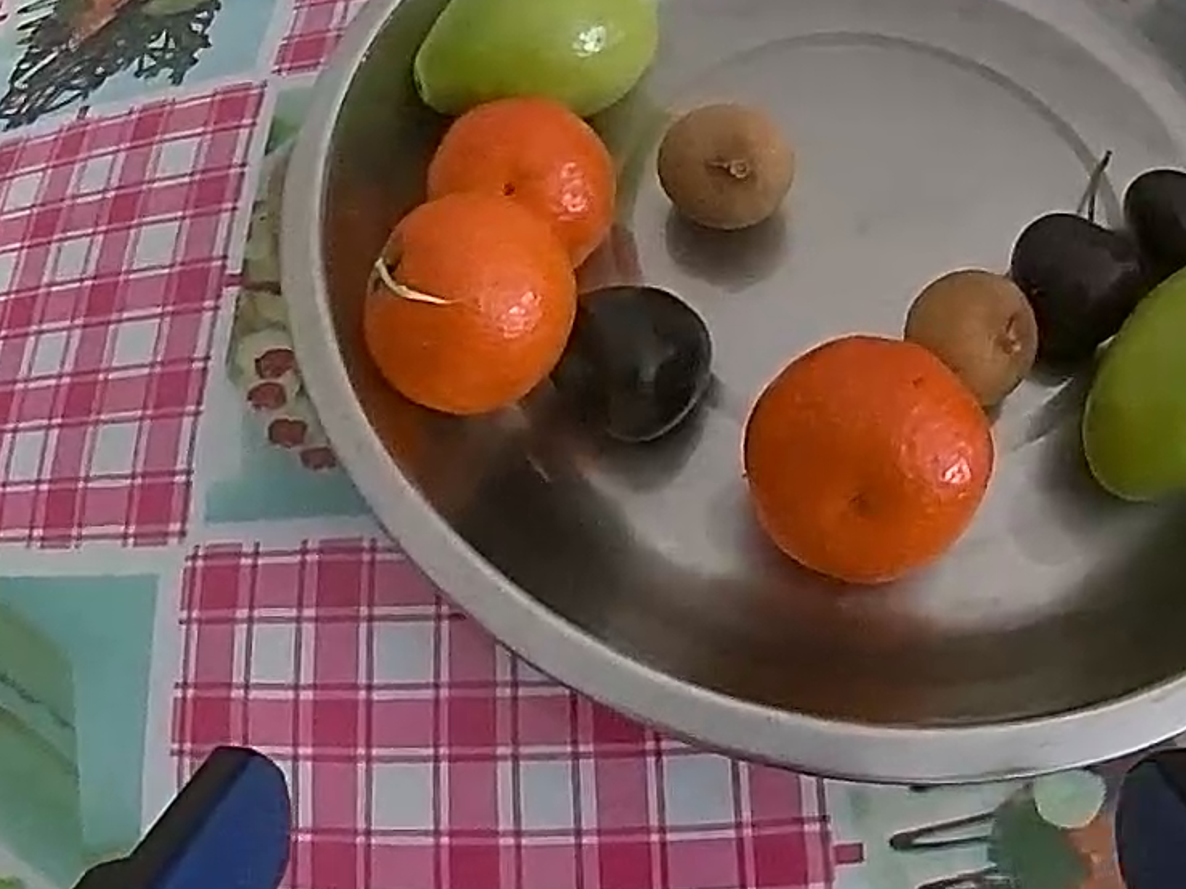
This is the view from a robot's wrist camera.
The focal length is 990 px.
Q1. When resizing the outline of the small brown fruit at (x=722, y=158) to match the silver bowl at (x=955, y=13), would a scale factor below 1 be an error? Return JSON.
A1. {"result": "yes"}

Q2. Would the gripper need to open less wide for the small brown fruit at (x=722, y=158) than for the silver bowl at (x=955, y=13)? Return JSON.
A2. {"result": "yes"}

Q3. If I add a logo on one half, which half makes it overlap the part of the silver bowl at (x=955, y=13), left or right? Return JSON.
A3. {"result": "right"}

